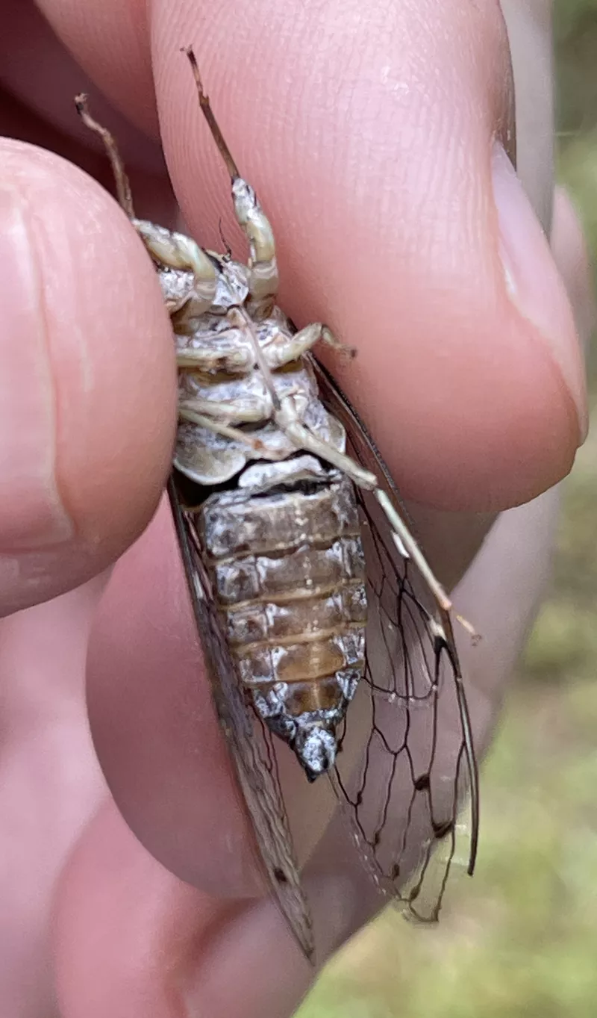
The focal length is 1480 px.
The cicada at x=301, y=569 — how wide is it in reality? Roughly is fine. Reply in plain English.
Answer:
The true width of the cicada at x=301, y=569 is 1cm.
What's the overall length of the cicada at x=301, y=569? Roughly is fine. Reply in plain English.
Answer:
The maximum extent of the cicada at x=301, y=569 is roughly 4cm.
